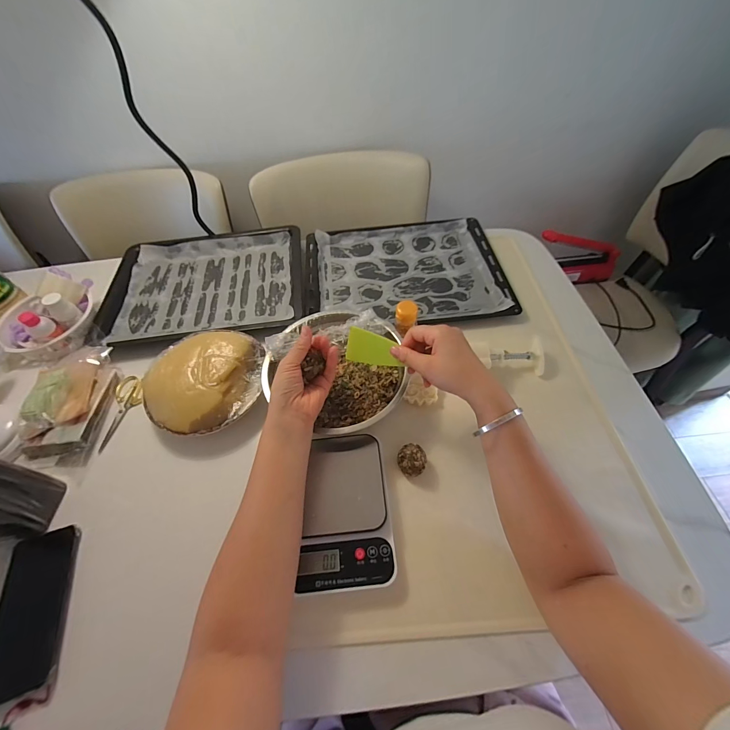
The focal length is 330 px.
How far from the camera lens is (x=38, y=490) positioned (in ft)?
1.378

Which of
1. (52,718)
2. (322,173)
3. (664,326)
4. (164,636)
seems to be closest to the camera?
(52,718)

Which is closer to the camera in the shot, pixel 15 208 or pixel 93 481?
pixel 93 481

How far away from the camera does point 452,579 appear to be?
0.387 m

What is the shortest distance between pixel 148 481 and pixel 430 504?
430 millimetres

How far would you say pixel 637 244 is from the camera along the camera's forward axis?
1.050 meters

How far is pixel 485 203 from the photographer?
1.334 meters

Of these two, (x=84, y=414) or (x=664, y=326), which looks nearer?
(x=84, y=414)

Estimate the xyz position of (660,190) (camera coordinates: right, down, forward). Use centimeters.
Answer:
(83.8, -49.5, 92.6)

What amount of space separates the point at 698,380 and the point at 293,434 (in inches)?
50.52

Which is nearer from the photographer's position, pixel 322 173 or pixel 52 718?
pixel 52 718

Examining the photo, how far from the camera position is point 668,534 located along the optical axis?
38.6 cm

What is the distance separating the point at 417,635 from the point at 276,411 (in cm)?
29.3

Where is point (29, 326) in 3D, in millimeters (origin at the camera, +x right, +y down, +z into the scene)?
(-544, -63, 529)

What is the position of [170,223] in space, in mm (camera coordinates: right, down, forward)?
(-638, -465, 1069)

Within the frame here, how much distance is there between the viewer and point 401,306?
1.685 ft

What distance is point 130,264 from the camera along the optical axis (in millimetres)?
698

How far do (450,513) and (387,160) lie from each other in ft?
2.583

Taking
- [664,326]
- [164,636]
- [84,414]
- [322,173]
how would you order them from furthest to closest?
1. [664,326]
2. [322,173]
3. [84,414]
4. [164,636]

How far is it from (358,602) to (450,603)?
106mm

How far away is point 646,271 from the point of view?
1052 millimetres

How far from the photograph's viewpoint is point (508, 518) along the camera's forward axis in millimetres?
355

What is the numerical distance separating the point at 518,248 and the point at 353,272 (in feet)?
1.203
